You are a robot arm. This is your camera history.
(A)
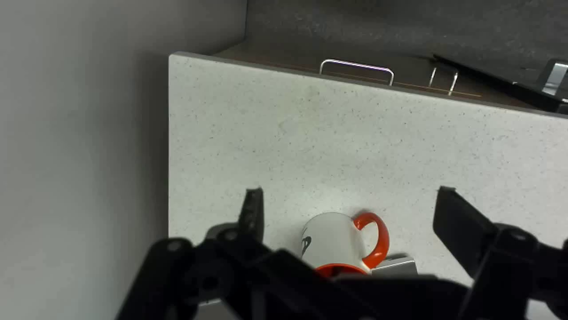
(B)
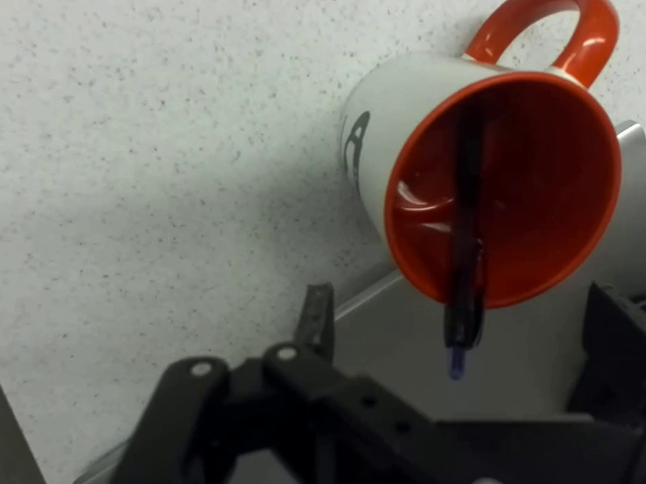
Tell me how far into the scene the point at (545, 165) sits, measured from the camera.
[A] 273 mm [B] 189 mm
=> B
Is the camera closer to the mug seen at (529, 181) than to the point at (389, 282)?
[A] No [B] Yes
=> B
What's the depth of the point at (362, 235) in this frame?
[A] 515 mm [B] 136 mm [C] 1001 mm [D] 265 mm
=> D
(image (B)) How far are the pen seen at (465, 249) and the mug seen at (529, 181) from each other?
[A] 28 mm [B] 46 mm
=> B
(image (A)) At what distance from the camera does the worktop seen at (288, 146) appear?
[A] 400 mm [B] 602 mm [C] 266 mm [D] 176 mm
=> A
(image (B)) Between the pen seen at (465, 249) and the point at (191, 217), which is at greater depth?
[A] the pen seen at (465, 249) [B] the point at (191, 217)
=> B
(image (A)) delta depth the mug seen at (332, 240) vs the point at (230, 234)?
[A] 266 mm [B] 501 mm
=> A
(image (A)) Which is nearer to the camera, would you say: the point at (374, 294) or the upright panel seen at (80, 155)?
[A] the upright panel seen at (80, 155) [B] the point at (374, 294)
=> B
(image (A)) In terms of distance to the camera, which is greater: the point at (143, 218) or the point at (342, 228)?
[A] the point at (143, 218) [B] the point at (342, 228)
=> A
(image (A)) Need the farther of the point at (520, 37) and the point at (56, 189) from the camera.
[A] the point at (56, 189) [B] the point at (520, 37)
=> B
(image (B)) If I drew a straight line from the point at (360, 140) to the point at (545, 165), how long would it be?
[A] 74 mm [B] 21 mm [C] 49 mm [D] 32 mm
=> A
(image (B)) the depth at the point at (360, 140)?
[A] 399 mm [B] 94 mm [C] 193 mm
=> C
